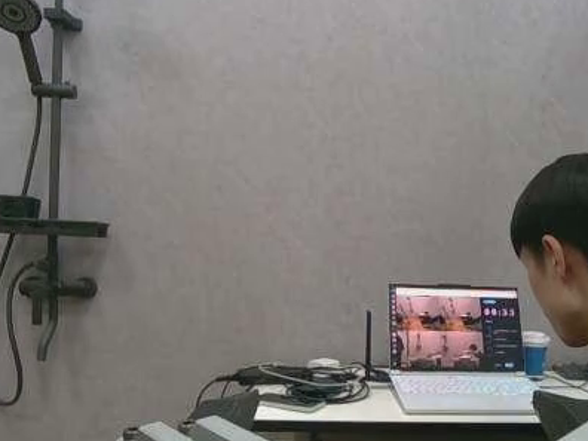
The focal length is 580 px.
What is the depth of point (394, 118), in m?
1.686
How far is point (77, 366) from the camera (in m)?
1.633
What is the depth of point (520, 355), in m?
1.512
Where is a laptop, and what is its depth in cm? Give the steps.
Location: (456, 352)
Edges: (391, 349), (521, 349)
Span in pixels = 521 − 391 = 130 px
True span ≈ 34.4 cm
Depth = focal length × true span / span in pixels = 580 × 34.4 / 130 = 153.5 cm
